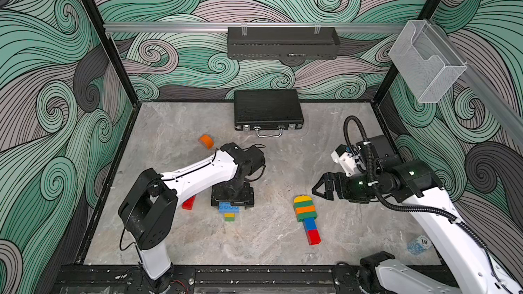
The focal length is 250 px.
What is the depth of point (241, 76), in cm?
117.7
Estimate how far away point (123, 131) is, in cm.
118.1
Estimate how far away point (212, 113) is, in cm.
120.0
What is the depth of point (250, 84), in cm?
121.1
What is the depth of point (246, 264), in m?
0.783
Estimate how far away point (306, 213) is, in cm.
88.3
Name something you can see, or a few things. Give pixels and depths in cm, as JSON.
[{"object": "blue square lego brick", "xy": [310, 224], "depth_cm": 84.2}, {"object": "orange lego brick", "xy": [299, 210], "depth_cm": 87.3}, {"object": "yellow half-round lego brick", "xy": [300, 198], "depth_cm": 88.8}, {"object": "red square lego brick", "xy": [314, 238], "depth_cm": 81.3}, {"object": "black base rail", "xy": [311, 280], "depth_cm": 76.4}, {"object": "black hard case", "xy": [268, 111], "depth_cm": 122.7}]
